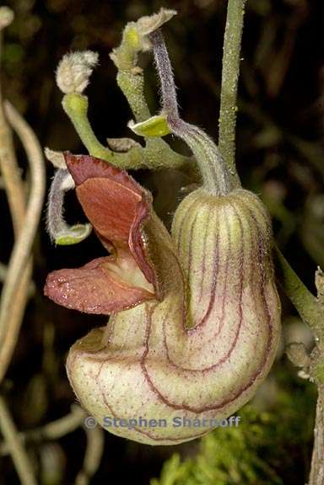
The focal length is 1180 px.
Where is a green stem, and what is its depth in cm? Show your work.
Location: (132, 157)
Edges: (64, 109), (196, 178)
Span in the image = √((196 - 64)² + (178 - 109)²) = 149 px
Real span ≈ 1.8 cm
Depth = focal length · real span / span in the image = 1180 · 1.8 / 149 = 14.3 cm
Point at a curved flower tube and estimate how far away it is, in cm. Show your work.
Location: (169, 305)
Edges: (126, 173), (181, 441)
Span in the image = √((181 - 126)² + (441 - 173)²) = 274 px
Real span ≈ 3.3 cm
Depth = focal length · real span / span in the image = 1180 · 3.3 / 274 = 14.2 cm
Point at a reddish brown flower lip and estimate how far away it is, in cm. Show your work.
Location: (115, 233)
Edges: (106, 312), (110, 164)
Span in the image = √((110 - 106)² + (312 - 164)²) = 148 px
Real span ≈ 1.8 cm
Depth = focal length · real span / span in the image = 1180 · 1.8 / 148 = 14.4 cm
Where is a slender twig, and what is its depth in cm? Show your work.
Location: (188, 130)
Edges: (149, 35), (222, 194)
Span in the image = √((222 - 149)² + (194 - 35)²) = 175 px
Real span ≈ 2.0 cm
Depth = focal length · real span / span in the image = 1180 · 2.0 / 175 = 13.5 cm
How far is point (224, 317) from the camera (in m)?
0.14
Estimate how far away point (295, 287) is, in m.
0.15
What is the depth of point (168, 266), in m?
0.14
